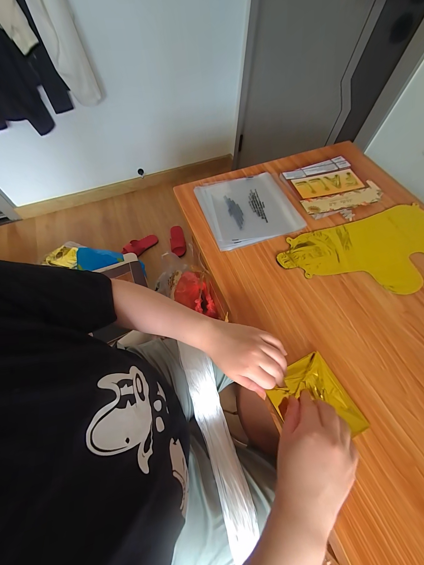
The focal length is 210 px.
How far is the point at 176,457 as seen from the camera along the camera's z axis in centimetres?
33.6

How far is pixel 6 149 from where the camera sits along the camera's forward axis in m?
1.200

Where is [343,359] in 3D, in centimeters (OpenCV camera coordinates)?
(22.4, 13.6, 36.8)

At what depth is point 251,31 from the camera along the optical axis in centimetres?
115.3

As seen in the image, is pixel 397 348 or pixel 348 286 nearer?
pixel 397 348

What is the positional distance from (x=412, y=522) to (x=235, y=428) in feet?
2.066

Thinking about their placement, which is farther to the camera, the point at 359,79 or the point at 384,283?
the point at 359,79

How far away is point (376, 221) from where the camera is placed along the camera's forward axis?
522mm

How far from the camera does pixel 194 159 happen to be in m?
1.721

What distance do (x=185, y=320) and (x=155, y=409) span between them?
15.5 centimetres

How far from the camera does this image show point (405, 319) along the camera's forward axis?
40.4 centimetres

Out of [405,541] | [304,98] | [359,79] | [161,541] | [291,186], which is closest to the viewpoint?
[161,541]

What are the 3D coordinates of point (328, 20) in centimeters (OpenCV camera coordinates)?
(52.0, -118.2, 109.4)

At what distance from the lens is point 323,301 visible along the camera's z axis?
0.421m

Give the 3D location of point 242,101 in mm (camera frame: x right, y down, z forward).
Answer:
(176, -1101, 1410)

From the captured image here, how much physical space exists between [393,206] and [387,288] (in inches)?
9.19

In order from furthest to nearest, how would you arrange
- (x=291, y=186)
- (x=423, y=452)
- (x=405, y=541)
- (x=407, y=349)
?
(x=291, y=186) > (x=407, y=349) > (x=423, y=452) > (x=405, y=541)

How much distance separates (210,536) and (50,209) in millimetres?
1933

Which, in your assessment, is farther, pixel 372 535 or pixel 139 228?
pixel 139 228

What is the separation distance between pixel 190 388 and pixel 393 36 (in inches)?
44.09

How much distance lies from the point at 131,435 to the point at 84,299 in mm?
211

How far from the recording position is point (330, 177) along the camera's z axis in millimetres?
579

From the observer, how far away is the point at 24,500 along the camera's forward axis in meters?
0.131
